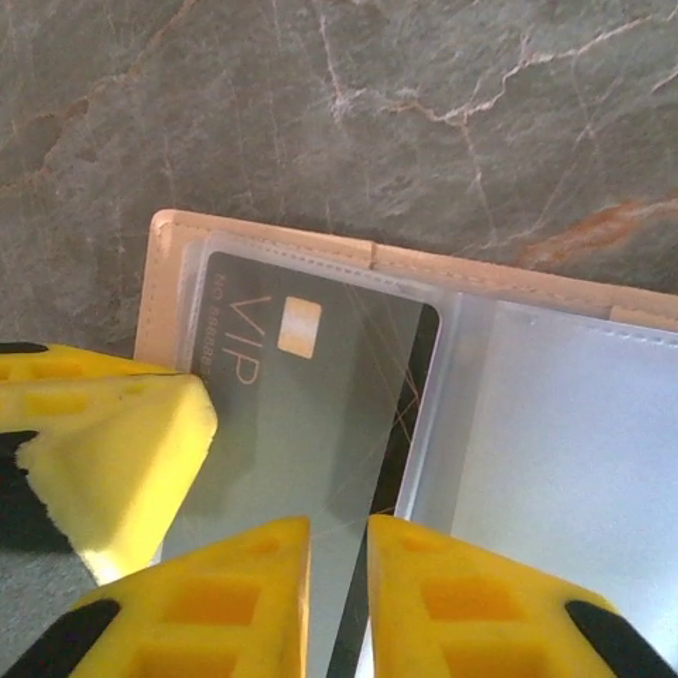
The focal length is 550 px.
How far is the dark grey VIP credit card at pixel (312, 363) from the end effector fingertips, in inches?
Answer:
about 1.4 in
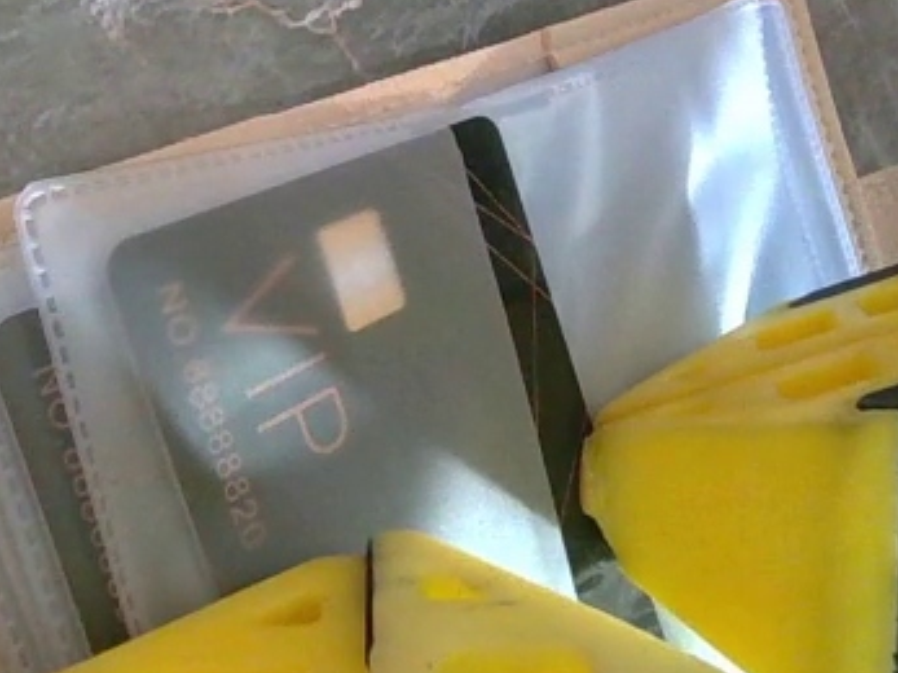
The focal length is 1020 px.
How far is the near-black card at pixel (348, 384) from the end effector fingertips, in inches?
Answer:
about 0.8 in
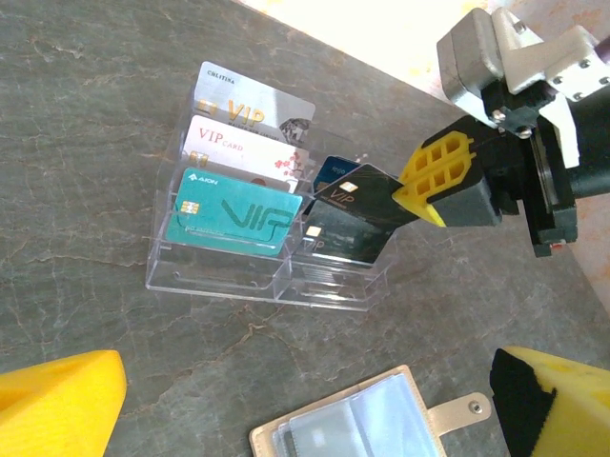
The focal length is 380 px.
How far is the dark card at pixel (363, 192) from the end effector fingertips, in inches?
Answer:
about 7.6 in
